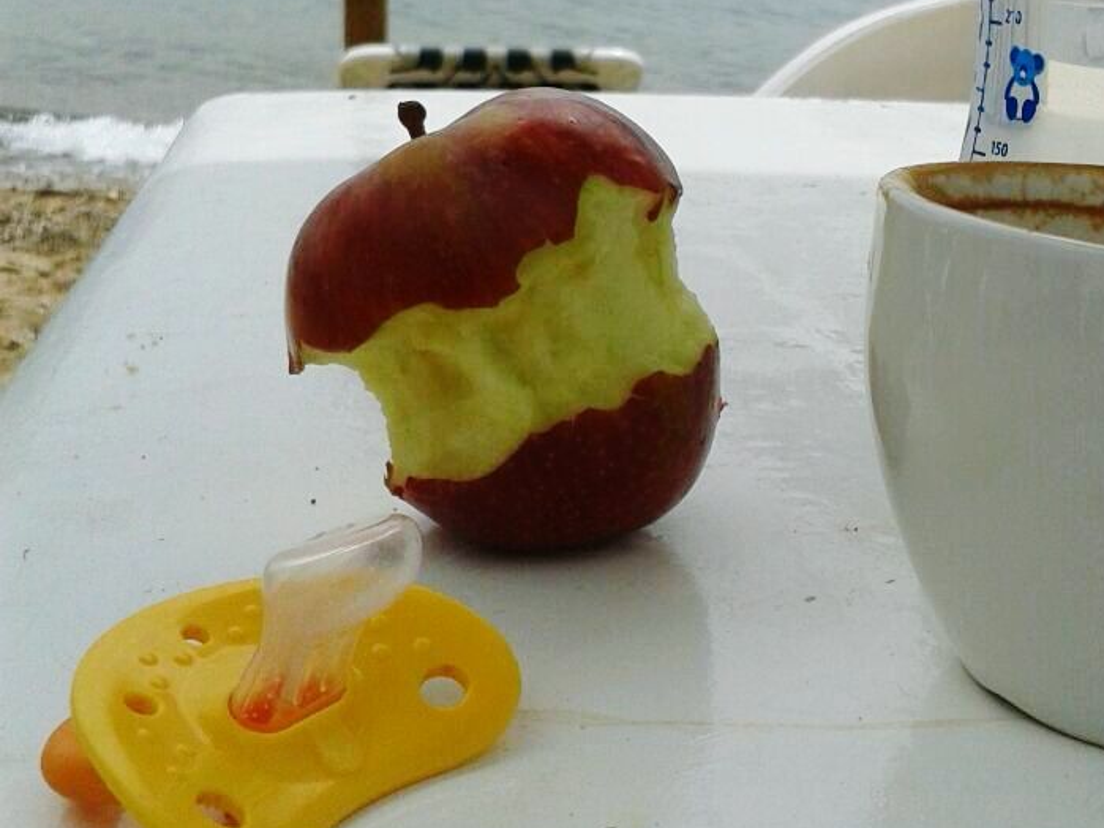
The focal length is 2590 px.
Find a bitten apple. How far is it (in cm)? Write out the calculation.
Position in the image: (517, 319)
Opposite edges: (411, 105), (621, 533)
Span in pixels = sqrt((621 - 411)^2 + (533 - 105)^2) = 477 px
Physical span ≈ 6.9 cm
Depth = focal length * physical span / span in pixels = 2590 * 6.9 / 477 = 37.5 cm
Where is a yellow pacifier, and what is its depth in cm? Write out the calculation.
Position in the image: (281, 702)
Opposite edges: (51, 782), (491, 629)
Span in pixels = sqrt((491 - 51)^2 + (782 - 629)^2) = 466 px
Physical span ≈ 5.8 cm
Depth = focal length * physical span / span in pixels = 2590 * 5.8 / 466 = 32.2 cm
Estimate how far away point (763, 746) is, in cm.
33.3
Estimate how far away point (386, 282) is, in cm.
36.5
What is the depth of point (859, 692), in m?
0.34
